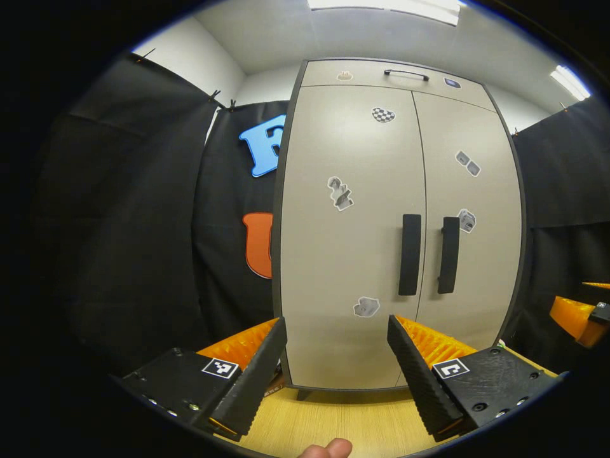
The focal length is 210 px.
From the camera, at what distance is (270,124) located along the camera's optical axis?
31.73 inches

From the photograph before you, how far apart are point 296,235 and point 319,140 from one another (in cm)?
18.5

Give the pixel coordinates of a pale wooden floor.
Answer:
[333,420]

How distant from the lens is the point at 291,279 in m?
0.319

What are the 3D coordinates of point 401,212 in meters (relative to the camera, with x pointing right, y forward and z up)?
(0.148, 0.289, 0.031)

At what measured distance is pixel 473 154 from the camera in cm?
26.0

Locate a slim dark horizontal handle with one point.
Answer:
[406, 74]

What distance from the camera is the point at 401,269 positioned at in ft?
0.841

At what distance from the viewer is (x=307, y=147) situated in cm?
32.1

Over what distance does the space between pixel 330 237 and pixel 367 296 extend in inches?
4.81

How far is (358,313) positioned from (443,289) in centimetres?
14.3

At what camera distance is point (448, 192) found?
271mm

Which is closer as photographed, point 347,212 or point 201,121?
point 347,212

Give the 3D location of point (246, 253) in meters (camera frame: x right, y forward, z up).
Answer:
(-0.229, 0.765, -0.105)

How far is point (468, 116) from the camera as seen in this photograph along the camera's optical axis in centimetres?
26.0

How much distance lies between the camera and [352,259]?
0.990 feet

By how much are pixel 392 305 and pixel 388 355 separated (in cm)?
12.4

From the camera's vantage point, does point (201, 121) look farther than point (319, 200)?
Yes

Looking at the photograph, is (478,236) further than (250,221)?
No
